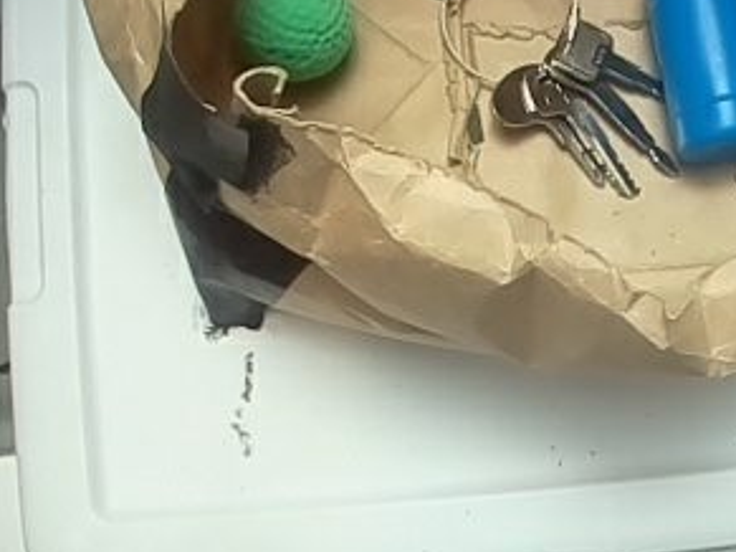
farther item, the blue bottle at (701, 16) vs pixel (56, 8):
Pixel (56, 8)
greater camera distance (pixel (115, 327), pixel (345, 274)):
Pixel (115, 327)
distance from pixel (345, 274) to the blue bottle at (701, 16):
162 millimeters
pixel (608, 292) or pixel (6, 31) farther away:
Pixel (6, 31)
further back: pixel (168, 472) or pixel (459, 208):
Pixel (168, 472)
3D distance between pixel (6, 31) and pixel (56, 8):
22 millimeters
